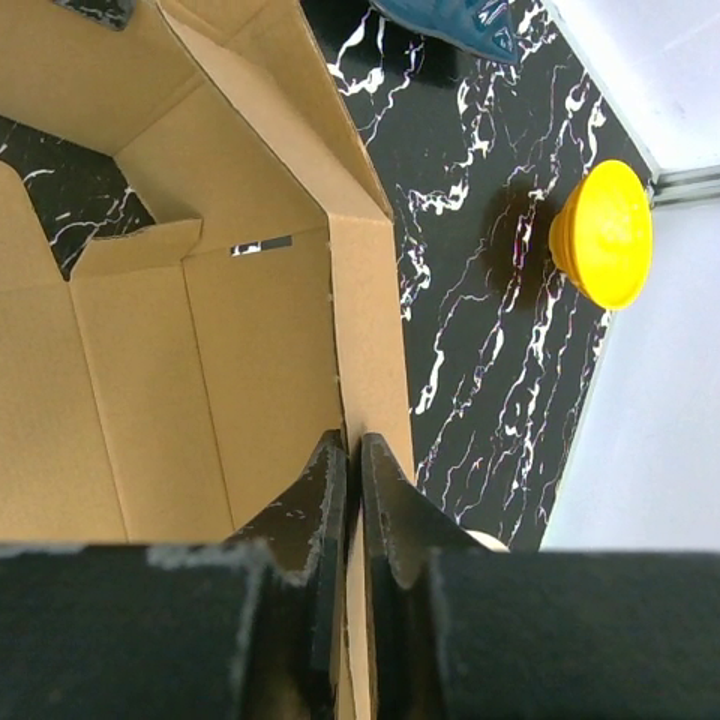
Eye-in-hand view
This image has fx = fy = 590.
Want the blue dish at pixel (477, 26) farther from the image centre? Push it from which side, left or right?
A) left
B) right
A
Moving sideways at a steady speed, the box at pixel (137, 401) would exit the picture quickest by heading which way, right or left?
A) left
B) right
A
